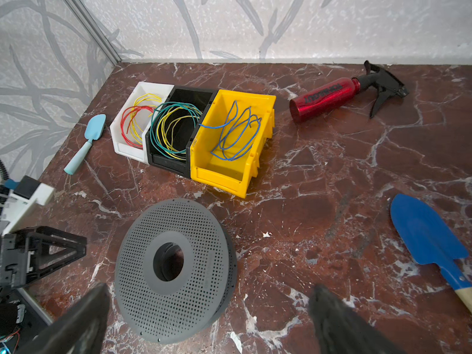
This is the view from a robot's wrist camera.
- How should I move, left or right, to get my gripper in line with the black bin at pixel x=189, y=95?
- left
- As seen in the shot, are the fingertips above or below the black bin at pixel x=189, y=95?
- below
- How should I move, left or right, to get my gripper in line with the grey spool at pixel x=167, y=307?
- left
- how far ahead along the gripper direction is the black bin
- 43.5 cm
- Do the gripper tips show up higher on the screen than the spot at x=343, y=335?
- yes
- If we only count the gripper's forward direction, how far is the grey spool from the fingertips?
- 12.0 cm
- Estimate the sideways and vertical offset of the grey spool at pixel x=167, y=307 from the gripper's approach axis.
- left 5.4 cm; down 20.2 cm
